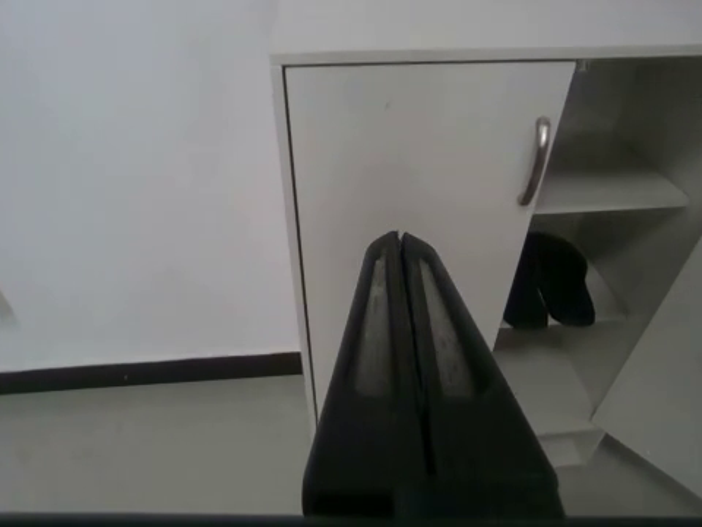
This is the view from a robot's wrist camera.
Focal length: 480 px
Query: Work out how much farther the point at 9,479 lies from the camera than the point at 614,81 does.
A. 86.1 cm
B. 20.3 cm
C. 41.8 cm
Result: B
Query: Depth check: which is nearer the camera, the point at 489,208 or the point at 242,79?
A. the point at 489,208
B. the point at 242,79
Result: A
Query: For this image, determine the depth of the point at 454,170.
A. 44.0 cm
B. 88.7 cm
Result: A
